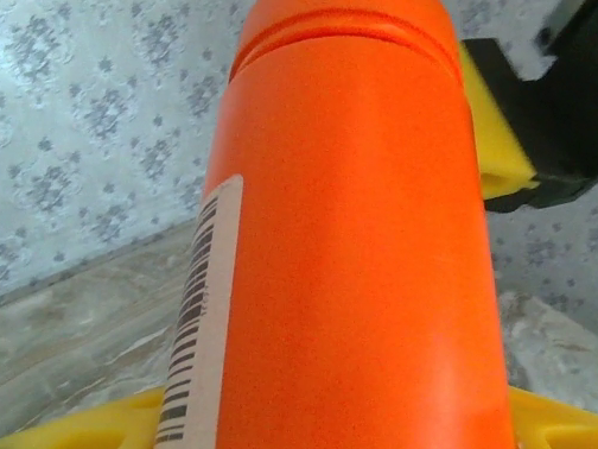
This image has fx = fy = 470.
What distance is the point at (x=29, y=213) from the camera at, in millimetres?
441 millimetres
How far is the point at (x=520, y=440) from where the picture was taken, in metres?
0.061 metres
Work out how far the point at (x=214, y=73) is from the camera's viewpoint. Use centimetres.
52.5 centimetres
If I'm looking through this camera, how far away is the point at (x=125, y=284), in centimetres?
50.1 centimetres
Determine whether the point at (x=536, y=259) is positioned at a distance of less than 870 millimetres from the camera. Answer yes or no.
yes
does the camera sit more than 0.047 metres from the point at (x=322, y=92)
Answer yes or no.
yes
